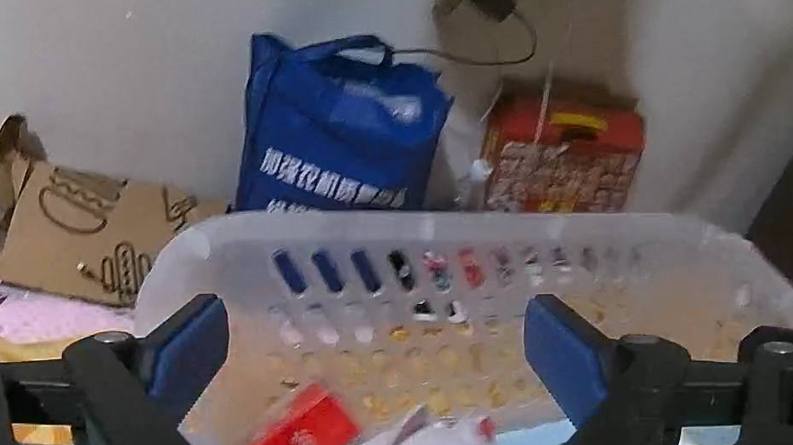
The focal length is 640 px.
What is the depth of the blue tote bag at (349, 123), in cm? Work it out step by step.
True size ≈ 26.5 cm
Edges: (243, 122), (445, 125)
Apparent size = √((445 − 243)² + (125 − 122)²) = 202 px
Distance from the camera = focal length × true size ÷ apparent size = 640 × 26.5 ÷ 202 = 84.0 cm
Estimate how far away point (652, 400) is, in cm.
8.1
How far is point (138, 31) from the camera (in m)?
0.819
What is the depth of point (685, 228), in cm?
30.8
